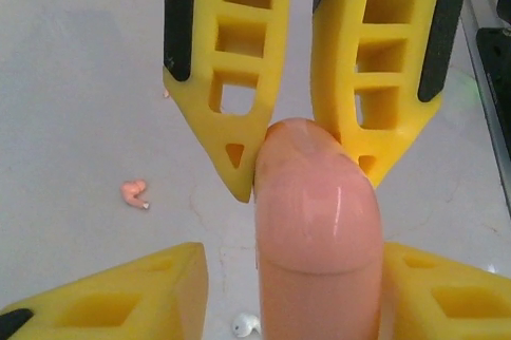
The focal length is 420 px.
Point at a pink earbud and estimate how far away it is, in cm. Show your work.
Location: (134, 193)
Endpoints: (132, 181), (135, 207)
Apparent size = √((135 − 132)² + (207 − 181)²) = 26 px
Physical size ≈ 2.4 cm
Depth = focal length × physical size ÷ apparent size = 420 × 2.4 ÷ 26 = 38.8 cm
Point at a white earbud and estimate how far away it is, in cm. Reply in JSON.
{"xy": [246, 324], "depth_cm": 28.9}
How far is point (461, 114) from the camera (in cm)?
40.9
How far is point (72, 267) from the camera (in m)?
0.329
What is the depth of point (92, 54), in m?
0.522
